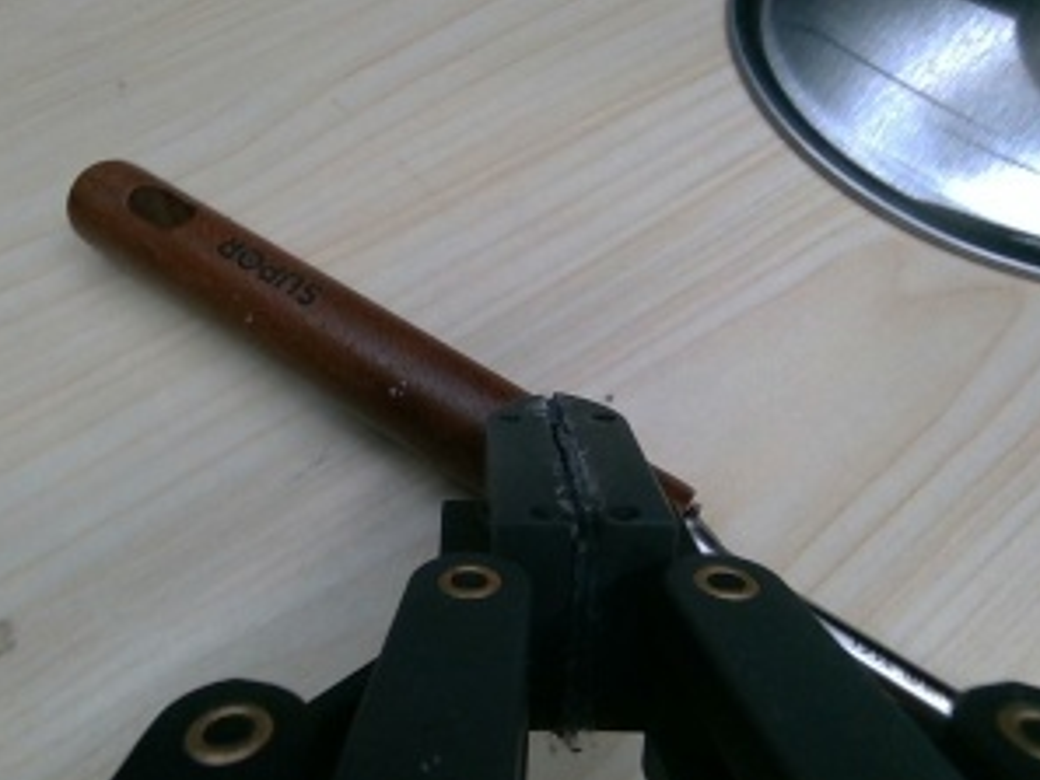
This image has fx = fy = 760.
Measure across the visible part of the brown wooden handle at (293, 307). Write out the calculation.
Physical size ≈ 1.6 cm
Edge pixels: (269, 350), (315, 271)
Size in the image = √((315 - 269)² + (350 - 271)²) = 91 px
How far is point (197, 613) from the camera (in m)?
0.120
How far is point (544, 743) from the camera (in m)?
0.108
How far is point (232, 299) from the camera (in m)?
0.132
